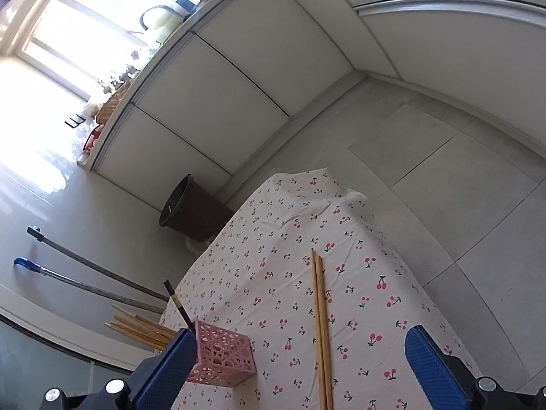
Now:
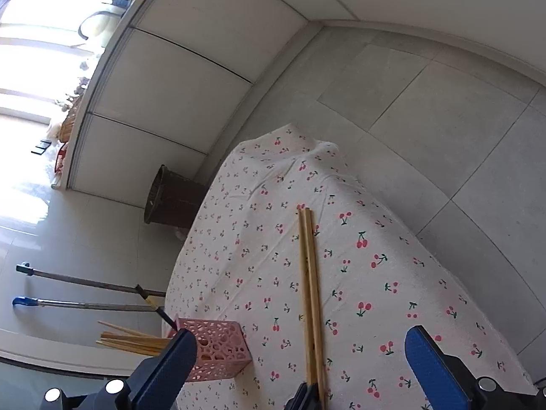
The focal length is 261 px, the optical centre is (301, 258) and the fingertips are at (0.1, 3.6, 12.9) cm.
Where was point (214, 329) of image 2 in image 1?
[226, 338]
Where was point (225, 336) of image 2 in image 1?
[236, 347]
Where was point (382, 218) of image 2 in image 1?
[399, 267]
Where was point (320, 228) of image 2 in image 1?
[346, 267]
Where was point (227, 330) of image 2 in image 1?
[238, 342]
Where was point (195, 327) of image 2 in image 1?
[209, 332]
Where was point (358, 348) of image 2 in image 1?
[364, 372]
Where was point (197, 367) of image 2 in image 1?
[203, 369]
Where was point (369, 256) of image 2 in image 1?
[386, 297]
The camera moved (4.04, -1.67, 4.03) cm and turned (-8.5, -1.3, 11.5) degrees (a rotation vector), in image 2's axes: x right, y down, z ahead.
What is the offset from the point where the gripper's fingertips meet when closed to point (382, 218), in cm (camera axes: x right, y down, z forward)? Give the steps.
In image 1: (399, 267)
Lens distortion: too large to triangulate
Estimated depth: about 26.4 cm
Right of the camera: about 8.5 cm
Down from the camera: about -4.3 cm
Offset = (right, down, depth) - fingertips = (8.5, -4.3, 26.4) - (0.1, 3.6, 12.9) = (8.4, -7.9, 13.5) cm
Would the fingertips close on that exact spot? no
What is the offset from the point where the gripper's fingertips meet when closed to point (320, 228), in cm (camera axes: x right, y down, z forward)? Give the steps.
In image 1: (346, 267)
Lens distortion: small
Corrected for the turn = (346, 267) rotated by (8.5, 1.3, -11.5) degrees = (349, 218)
Shift in x = 349 - 320 = 29 px
Pixels from centre = 349 - 301 = 48 px
Depth = (focal length * move right - pixels from centre * move ahead) / shift = (261 * 4.04 - 48 * 4.03) / 29 = (1054.44 - 193.44) / 29 = 861 / 29 = 29.7 cm
Right of the camera = (x - centre x) * depth / focal length = (320 - 301) * 29.7 / 261 = 2.2 cm
Down from the camera = (y - centre y) * depth / focal length = (228 - 258) * 29.7 / 261 = -3.4 cm
Offset = (right, down, depth) - fingertips = (2.2, -3.4, 29.7) - (0.1, 3.6, 12.9) = (2.1, -7.0, 16.8) cm
Would the fingertips close on that exact spot? no
